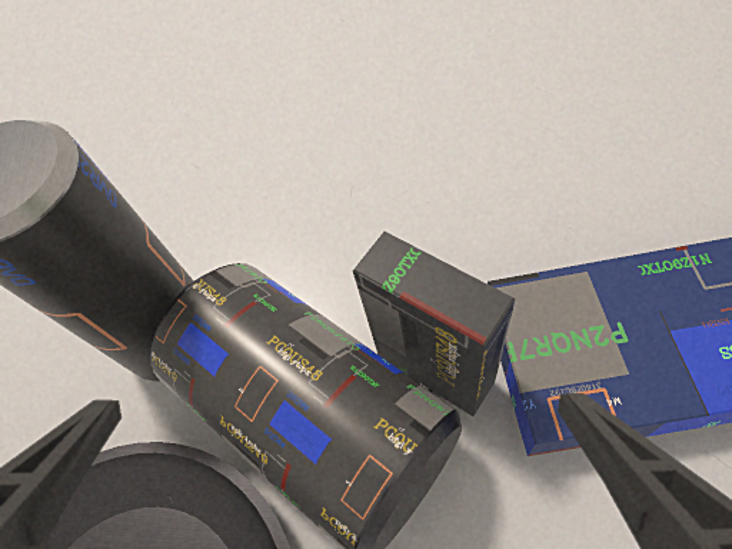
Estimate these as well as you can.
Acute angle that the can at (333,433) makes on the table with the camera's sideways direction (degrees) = 39
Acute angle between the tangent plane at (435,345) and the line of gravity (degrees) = 0
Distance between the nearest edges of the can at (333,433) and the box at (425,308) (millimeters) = 8
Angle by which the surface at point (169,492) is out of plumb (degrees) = 62
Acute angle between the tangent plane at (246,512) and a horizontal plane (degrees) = 37
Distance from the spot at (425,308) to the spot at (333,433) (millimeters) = 54
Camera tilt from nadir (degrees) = 31
